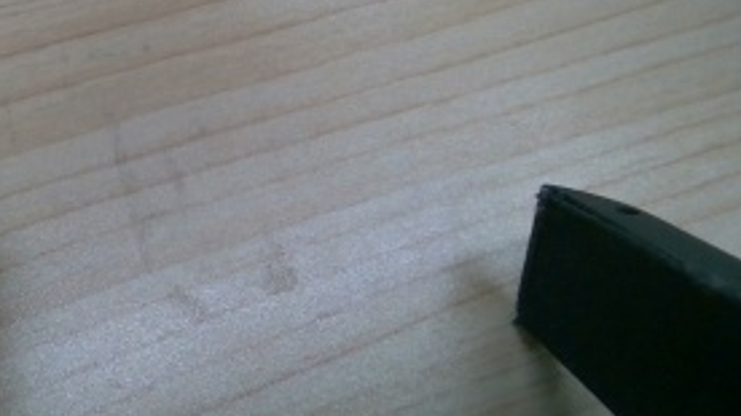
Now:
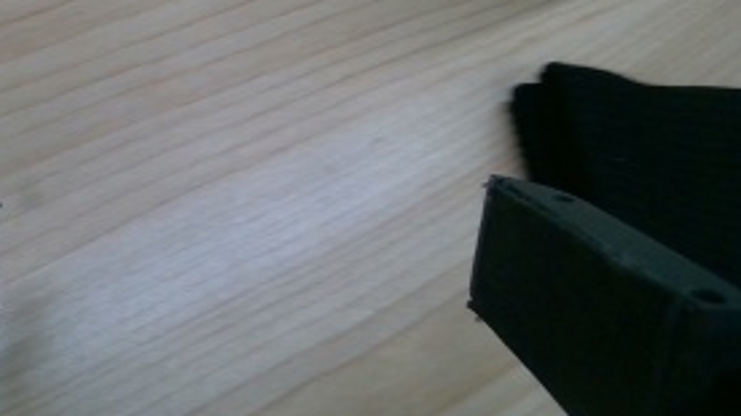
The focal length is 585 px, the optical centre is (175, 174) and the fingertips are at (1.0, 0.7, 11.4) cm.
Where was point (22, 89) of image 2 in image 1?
[268, 124]
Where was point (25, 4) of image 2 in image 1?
[269, 14]
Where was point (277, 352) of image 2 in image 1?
out of view
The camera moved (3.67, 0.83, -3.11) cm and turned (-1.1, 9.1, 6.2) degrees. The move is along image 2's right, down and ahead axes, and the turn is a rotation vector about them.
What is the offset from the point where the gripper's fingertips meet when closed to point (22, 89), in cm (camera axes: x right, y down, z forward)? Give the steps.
In image 1: (268, 124)
Lens distortion: small
Without the rotation = (268, 124) rotated by (1.1, -9.1, -6.2) degrees = (168, 109)
Disparity in x = 168 - 22 = 146 px
Pixels from centre = 168 - 175 = -7 px
Depth = (focal length * move right - pixels from centre * move ahead) / disparity = (585 * 3.67 - (-7) * (-3.11)) / 146 = (2146.95 - 21.77) / 146 = 2125.18 / 146 = 14.6 cm
Right of the camera = (x - centre x) * depth / focal length = (22 - 175) * 14.6 / 585 = -3.8 cm
Down from the camera = (y - centre y) * depth / focal length = (89 - 174) * 14.6 / 585 = -2.1 cm
Offset = (right, down, depth) - fingertips = (-3.8, -2.1, 14.6) - (1.0, 0.7, 11.4) = (-4.8, -2.8, 3.2) cm
If I closed now, would that point be between the fingertips? no
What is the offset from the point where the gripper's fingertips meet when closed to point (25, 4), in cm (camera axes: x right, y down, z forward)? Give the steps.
In image 1: (269, 14)
Lens distortion: small
Without the rotation = (269, 14) rotated by (1.1, -9.1, -6.2) degrees = (157, -1)
Disparity in x = 157 - 25 = 132 px
Pixels from centre = 157 - 175 = -18 px
Depth = (focal length * move right - pixels from centre * move ahead) / disparity = (585 * 3.67 - (-18) * (-3.11)) / 132 = (2146.95 - 55.98) / 132 = 2090.97 / 132 = 15.8 cm
Right of the camera = (x - centre x) * depth / focal length = (25 - 175) * 15.8 / 585 = -4.1 cm
Down from the camera = (y - centre y) * depth / focal length = (4 - 174) * 15.8 / 585 = -4.6 cm
Offset = (right, down, depth) - fingertips = (-4.1, -4.6, 15.8) - (1.0, 0.7, 11.4) = (-5.1, -5.3, 4.4) cm
If I closed now, would that point be between the fingertips? no
